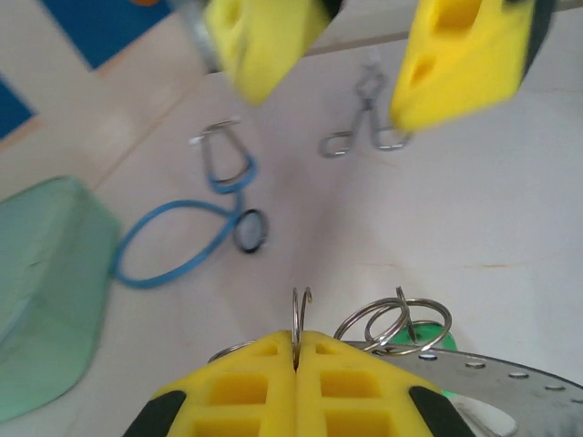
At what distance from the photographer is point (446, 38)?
0.089 meters

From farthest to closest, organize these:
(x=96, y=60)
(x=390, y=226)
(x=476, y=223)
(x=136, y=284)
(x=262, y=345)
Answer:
1. (x=96, y=60)
2. (x=136, y=284)
3. (x=390, y=226)
4. (x=476, y=223)
5. (x=262, y=345)

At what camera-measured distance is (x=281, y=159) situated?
461mm

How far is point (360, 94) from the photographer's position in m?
0.505

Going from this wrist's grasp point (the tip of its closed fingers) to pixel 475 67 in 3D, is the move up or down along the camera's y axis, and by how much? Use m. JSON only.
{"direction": "up", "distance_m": 0.072}

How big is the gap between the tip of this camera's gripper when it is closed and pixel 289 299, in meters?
0.219

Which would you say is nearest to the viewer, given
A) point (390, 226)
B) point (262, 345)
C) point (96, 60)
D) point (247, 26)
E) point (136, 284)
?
point (262, 345)

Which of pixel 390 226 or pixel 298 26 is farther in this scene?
pixel 390 226

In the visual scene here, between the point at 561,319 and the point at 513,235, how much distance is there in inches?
2.86

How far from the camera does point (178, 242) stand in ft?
1.367

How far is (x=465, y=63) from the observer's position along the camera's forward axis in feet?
0.282

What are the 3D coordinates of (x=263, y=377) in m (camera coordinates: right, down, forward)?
(-0.006, 0.032, 0.071)

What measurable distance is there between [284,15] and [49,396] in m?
0.365

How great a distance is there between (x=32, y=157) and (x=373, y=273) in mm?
546

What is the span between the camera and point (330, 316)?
28.4 cm

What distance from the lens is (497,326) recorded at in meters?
0.237

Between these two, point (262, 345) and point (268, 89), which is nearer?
point (262, 345)

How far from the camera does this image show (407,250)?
0.302m

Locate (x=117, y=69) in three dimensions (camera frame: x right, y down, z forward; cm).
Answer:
(-32.3, -27.4, 65.4)

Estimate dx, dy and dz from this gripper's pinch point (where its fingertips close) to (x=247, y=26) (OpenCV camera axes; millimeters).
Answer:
(-17, -100, 28)

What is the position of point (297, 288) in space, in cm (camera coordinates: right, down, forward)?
(0.5, 6.1, 31.5)

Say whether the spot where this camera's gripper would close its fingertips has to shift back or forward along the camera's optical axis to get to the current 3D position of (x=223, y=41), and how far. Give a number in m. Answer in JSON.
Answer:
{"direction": "forward", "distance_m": 0.033}

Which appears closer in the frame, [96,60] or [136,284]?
[136,284]

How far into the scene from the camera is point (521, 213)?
0.947 ft

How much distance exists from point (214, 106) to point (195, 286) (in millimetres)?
405

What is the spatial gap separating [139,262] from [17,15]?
1.402ft

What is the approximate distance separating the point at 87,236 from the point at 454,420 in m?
0.431
